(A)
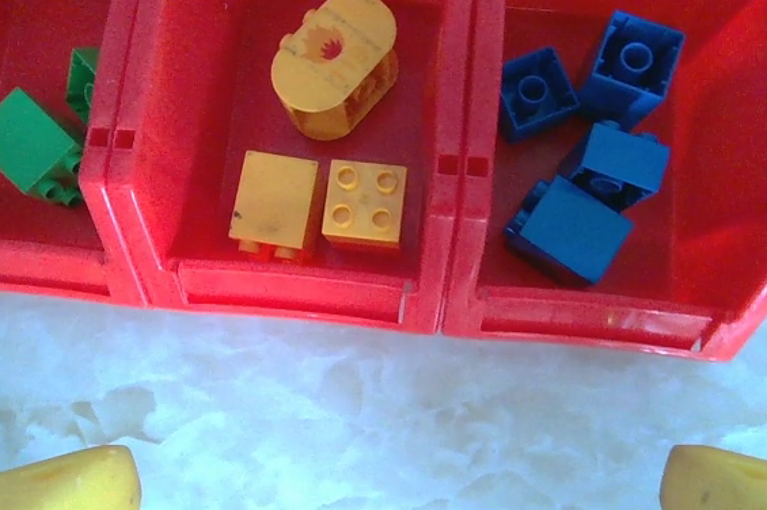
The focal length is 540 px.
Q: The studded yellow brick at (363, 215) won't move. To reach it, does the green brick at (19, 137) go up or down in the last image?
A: down
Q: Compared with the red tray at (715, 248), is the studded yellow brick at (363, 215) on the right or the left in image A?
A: left
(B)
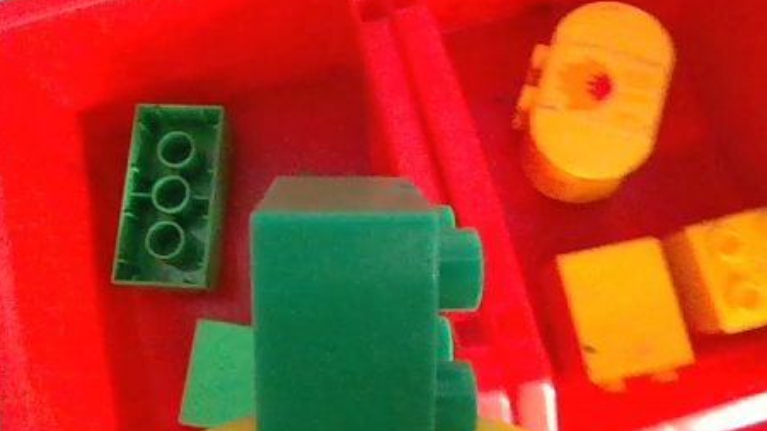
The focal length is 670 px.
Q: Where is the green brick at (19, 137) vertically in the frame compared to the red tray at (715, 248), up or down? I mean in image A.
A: up
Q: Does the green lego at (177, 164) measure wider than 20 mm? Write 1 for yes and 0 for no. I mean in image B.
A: 1
